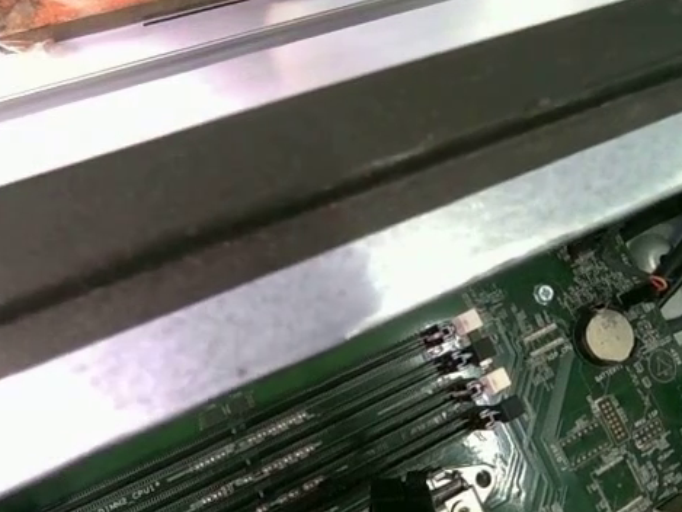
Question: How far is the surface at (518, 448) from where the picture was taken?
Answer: Approximately 193 millimetres

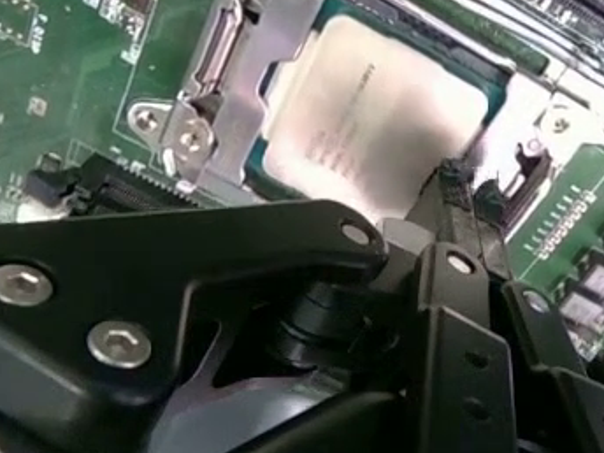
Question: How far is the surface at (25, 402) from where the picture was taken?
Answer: Approximately 71 millimetres

